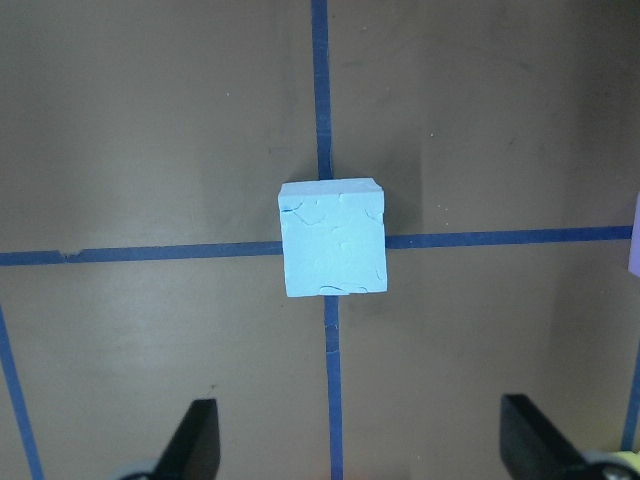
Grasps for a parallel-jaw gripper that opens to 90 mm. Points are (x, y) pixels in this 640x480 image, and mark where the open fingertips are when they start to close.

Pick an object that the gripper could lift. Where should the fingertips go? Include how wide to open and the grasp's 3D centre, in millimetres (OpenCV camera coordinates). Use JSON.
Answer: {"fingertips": [[268, 236], [395, 228]], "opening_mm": 80, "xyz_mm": [6, -5, 295]}

